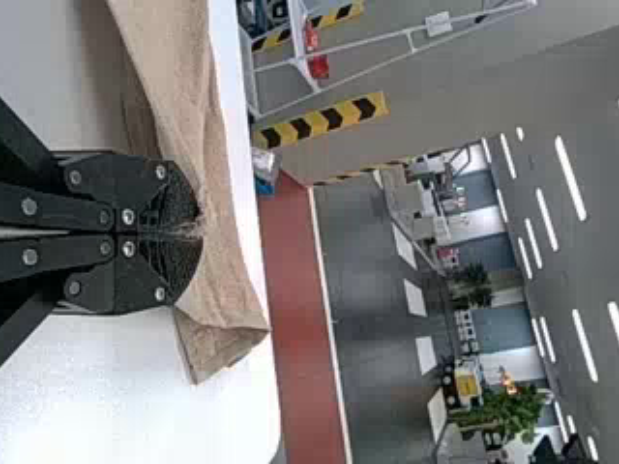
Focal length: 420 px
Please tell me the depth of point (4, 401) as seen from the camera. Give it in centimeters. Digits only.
21.0

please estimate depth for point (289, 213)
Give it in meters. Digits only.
2.786

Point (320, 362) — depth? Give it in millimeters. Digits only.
2675

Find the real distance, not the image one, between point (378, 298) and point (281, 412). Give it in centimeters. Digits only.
274.3

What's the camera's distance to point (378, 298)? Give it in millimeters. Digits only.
4650

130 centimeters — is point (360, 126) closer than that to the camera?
no

